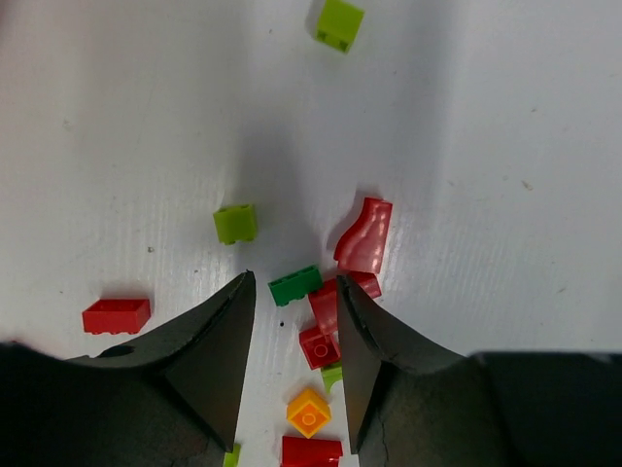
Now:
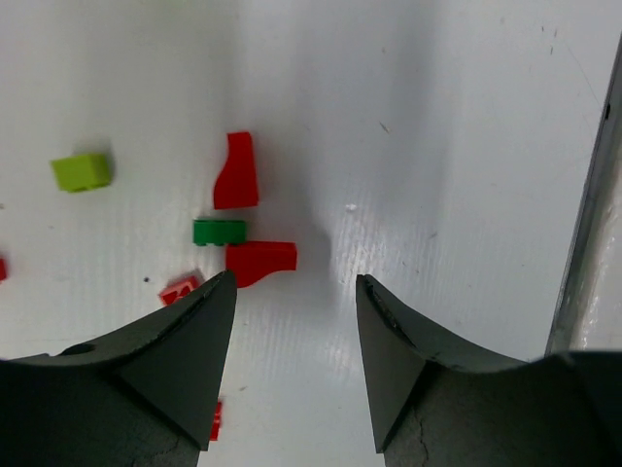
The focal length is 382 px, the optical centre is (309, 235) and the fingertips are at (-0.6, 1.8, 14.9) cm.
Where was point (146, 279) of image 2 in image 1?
[281, 323]
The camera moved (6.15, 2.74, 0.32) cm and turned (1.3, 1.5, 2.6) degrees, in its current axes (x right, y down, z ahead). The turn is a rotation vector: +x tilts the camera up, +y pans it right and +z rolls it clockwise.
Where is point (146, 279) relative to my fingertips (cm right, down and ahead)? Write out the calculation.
Same point in image 1: (281, 323)
Lens distortion: small
Corrected for the turn = (281, 323) rotated by (-1.3, -1.5, -2.6) degrees = (275, 334)
Parallax in x = 275 - 146 = 129 px
Pixels from centre = 275 - 309 = -34 px
Depth = (focal length * move right - pixels from centre * move ahead) / parallax = (382 * 6.15 - (-34) * 0.32) / 129 = (2349.3 - (-10.88)) / 129 = 2360.18 / 129 = 18.3 cm
Right of the camera = (x - centre x) * depth / focal length = (146 - 309) * 18.3 / 382 = -7.8 cm
Down from the camera = (y - centre y) * depth / focal length = (279 - 235) * 18.3 / 382 = 2.1 cm
Offset = (right, down, depth) - fingertips = (-7.8, 2.1, 18.3) - (-0.6, 1.8, 14.9) = (-7.2, 0.3, 3.4) cm
Would the fingertips close on that exact spot? no
